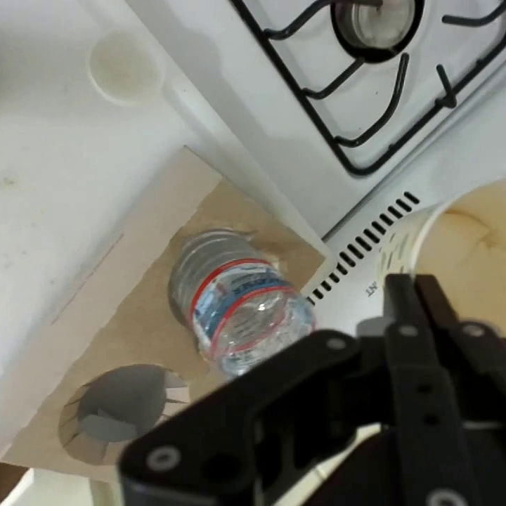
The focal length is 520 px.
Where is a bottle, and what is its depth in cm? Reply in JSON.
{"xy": [244, 303], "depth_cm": 27.4}
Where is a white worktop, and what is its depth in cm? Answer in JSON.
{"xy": [59, 176], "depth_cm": 33.4}
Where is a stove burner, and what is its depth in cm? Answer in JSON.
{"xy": [381, 25], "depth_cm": 45.4}
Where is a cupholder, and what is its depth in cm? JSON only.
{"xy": [131, 329], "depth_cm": 31.6}
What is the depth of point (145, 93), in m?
0.335
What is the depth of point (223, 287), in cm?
28.8
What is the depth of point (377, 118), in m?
0.492
